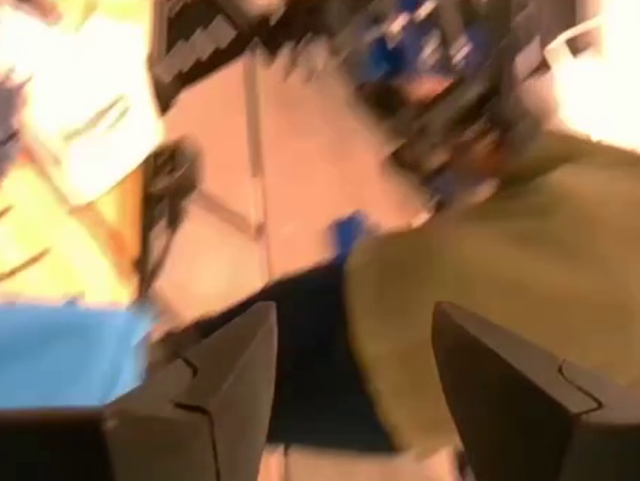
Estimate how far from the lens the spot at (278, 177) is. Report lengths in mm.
Around 2799 mm.

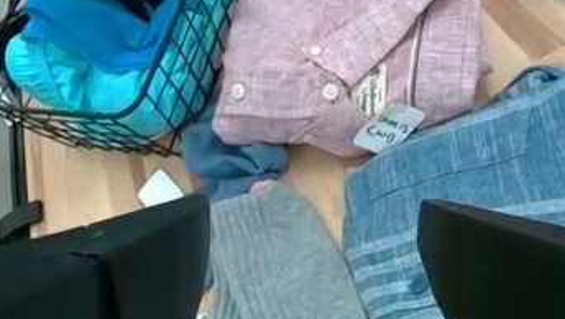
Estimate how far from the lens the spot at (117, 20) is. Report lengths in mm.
Around 485 mm.

